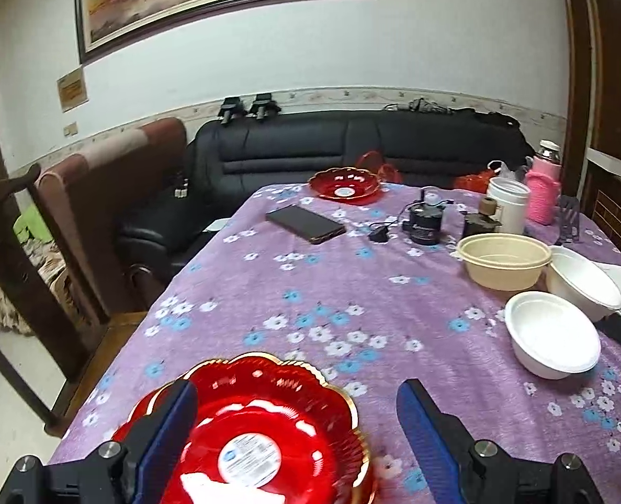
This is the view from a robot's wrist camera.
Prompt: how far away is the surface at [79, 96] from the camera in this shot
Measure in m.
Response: 1.677

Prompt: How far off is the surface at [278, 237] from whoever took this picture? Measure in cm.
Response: 56.2

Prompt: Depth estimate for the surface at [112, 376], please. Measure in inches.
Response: 11.5

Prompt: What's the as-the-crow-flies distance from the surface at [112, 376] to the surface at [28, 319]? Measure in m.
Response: 0.448

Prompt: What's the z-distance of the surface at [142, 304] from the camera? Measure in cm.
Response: 142.9

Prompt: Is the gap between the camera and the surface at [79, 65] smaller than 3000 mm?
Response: Yes.

